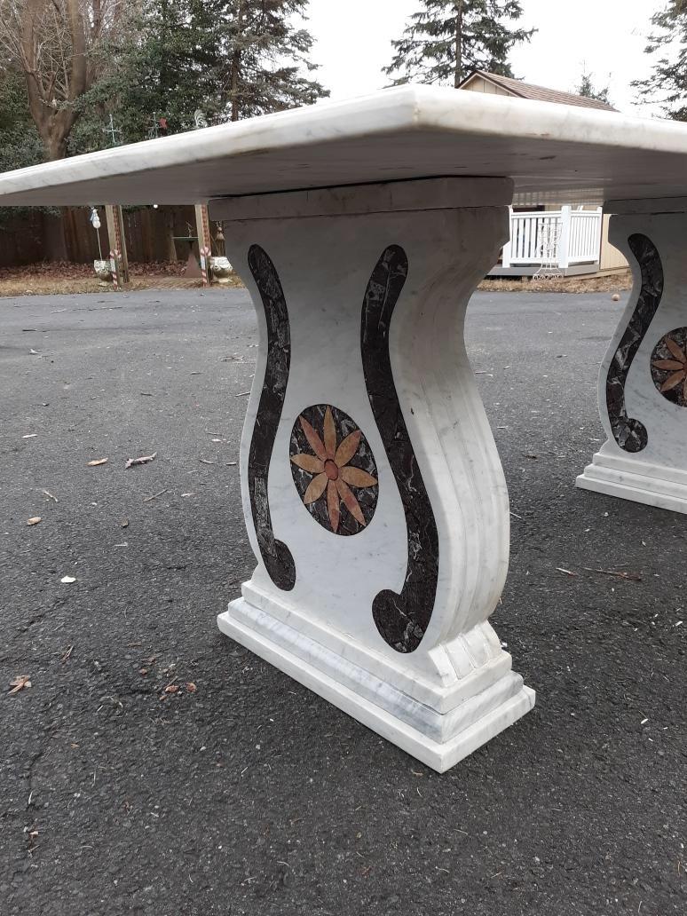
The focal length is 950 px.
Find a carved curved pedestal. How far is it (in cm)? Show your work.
Pixel: (375, 458)
Opposite edges: (352, 188), (407, 751)
Size in pixels = sqrt((407 - 352)**2 + (751 - 188)**2) = 566 px
Physical size ~ 67.2 cm
Distance = focal length * physical size / size in pixels = 950 * 67.2 / 566 = 112.8 cm
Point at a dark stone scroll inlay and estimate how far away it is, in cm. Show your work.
Pixel: (401, 457)
Opposite edges: (382, 254), (415, 647)
Size in pixels = sqrt((415 - 382)**2 + (647 - 254)**2) = 394 px
Physical size ~ 45.4 cm
Distance = focal length * physical size / size in pixels = 950 * 45.4 / 394 = 109.5 cm
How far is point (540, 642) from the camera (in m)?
1.33
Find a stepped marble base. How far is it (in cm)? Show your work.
Pixel: (390, 703)
Opposite edges: (217, 623), (497, 733)
Size in pixels = sqrt((497 - 217)**2 + (733 - 623)**2) = 301 px
Physical size ~ 36.9 cm
Distance = focal length * physical size / size in pixels = 950 * 36.9 / 301 = 116.5 cm
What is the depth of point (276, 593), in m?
1.32
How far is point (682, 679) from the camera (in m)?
1.23
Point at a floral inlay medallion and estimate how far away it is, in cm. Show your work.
Pixel: (334, 469)
Opposite edges: (314, 405), (352, 533)
Size in pixels = sqrt((352 - 314)**2 + (533 - 405)**2) = 134 px
Physical size ~ 16.6 cm
Distance = focal length * physical size / size in pixels = 950 * 16.6 / 134 = 117.7 cm
